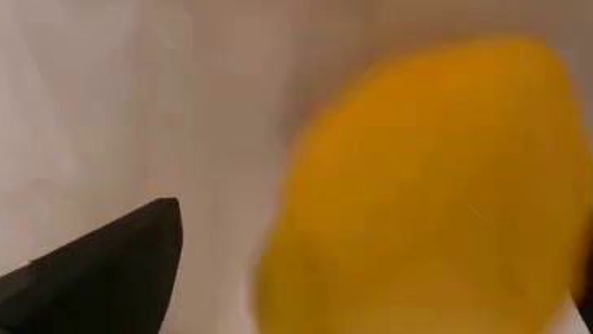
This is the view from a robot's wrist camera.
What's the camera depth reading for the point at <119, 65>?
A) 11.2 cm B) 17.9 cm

A) 11.2 cm

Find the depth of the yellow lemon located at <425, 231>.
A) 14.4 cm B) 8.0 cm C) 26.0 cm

B) 8.0 cm

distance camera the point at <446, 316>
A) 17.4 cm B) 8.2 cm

B) 8.2 cm

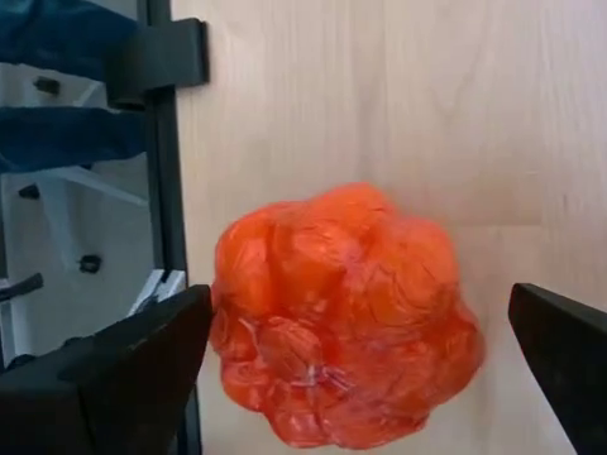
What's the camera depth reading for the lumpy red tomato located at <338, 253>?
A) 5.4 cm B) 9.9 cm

B) 9.9 cm

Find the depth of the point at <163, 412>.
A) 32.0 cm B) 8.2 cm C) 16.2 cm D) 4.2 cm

B) 8.2 cm

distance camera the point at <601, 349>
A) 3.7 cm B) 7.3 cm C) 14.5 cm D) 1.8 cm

B) 7.3 cm

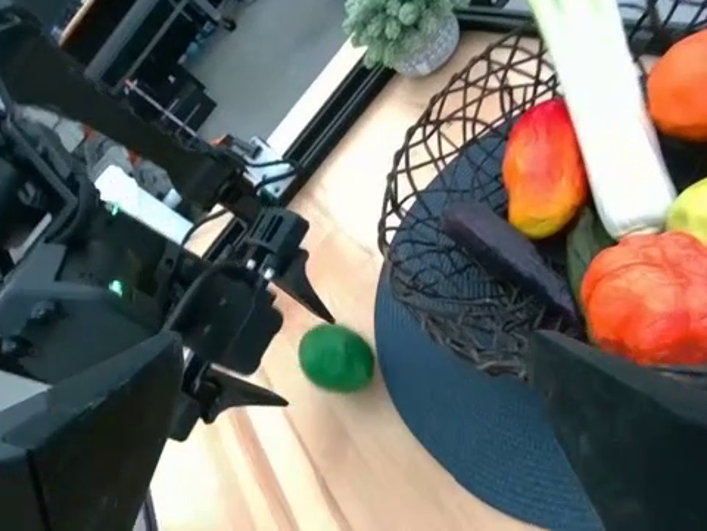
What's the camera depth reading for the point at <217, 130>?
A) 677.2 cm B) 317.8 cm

B) 317.8 cm

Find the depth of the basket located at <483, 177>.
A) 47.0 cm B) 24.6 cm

A) 47.0 cm

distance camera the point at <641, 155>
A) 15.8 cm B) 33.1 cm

B) 33.1 cm

